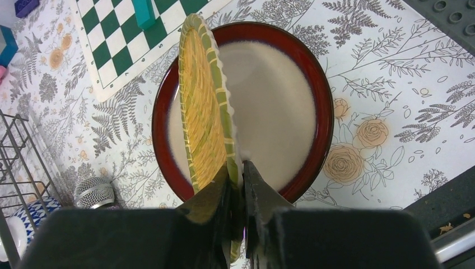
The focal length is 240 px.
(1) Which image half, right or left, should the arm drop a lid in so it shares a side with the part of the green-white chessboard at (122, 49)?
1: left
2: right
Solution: 1: left
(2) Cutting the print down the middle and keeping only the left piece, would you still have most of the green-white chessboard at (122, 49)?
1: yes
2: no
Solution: 1: yes
